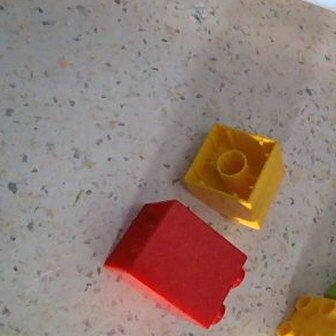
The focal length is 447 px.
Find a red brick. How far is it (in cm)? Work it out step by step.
Pixel: (176, 262)
Edge pixels: (159, 296), (204, 222)
Apparent size = sqrt((204 - 159)^2 + (296 - 222)^2) = 87 px
True size ≈ 3.1 cm
Depth = focal length * true size / apparent size = 447 * 3.1 / 87 = 15.9 cm
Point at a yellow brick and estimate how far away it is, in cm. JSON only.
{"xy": [235, 174], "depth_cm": 19.5}
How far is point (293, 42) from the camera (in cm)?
24.1
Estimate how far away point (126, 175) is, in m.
0.188
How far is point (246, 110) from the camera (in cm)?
22.0
